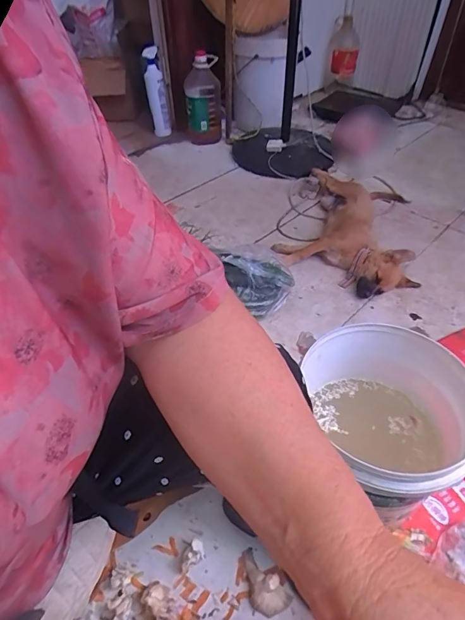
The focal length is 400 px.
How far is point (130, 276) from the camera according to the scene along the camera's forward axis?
0.840 feet

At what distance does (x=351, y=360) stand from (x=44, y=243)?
2.027 feet

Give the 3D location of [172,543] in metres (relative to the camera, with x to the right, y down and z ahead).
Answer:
(-0.101, 0.394, 0.682)

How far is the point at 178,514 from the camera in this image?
2.336 feet

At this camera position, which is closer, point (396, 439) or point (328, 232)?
point (396, 439)

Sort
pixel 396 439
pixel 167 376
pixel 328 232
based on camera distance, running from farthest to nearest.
1. pixel 328 232
2. pixel 396 439
3. pixel 167 376

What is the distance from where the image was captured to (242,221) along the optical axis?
146.5cm

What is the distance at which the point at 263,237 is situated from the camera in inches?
53.81

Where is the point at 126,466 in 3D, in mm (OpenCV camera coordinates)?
(-98, 145, 373)

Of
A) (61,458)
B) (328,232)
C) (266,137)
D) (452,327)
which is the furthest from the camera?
(266,137)

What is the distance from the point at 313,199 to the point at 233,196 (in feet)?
1.06

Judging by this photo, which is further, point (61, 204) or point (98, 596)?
point (98, 596)

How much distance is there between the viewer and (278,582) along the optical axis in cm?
62.2

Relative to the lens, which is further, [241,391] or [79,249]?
[241,391]

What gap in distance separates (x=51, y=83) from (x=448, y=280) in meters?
1.21

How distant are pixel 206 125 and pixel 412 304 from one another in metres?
1.22

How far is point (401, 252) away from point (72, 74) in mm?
1069

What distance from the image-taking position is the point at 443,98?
225.1 cm

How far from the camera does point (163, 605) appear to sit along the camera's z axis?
1.973 feet

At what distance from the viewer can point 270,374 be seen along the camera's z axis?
0.26 metres

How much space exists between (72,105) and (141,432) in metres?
0.27

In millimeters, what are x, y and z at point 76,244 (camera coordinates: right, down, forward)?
(-84, -35, 217)

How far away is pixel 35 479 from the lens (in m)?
0.22
